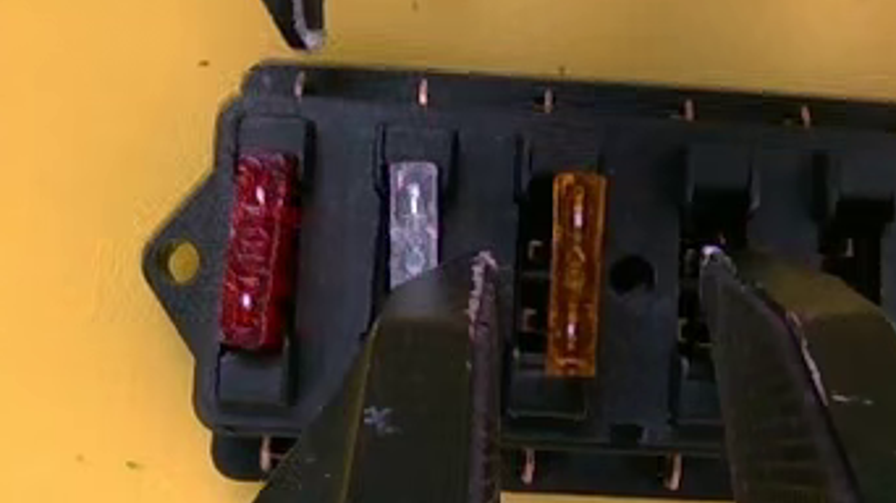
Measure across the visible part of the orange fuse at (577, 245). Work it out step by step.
True size ≈ 2.1 cm
Endpoints: (570, 376), (581, 172)
Size in the image = √((581 − 570)² + (376 − 172)²) = 204 px
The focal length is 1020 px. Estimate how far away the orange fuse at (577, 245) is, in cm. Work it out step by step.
Distance = focal length × true size ÷ size in the image = 1020 × 2.1 ÷ 204 = 10.5 cm
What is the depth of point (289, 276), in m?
0.10
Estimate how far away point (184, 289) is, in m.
0.12
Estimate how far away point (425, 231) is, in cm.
10.6
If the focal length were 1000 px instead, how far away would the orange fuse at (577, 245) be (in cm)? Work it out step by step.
Distance = focal length × true size ÷ size in the image = 1000 × 2.1 ÷ 204 = 10.3 cm
